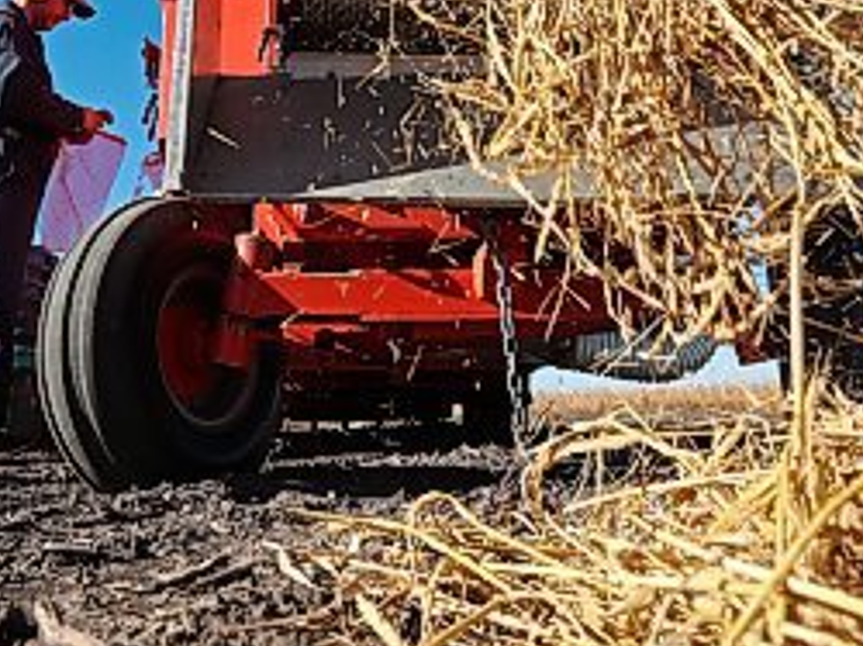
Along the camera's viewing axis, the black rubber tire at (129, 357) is 9ft out.
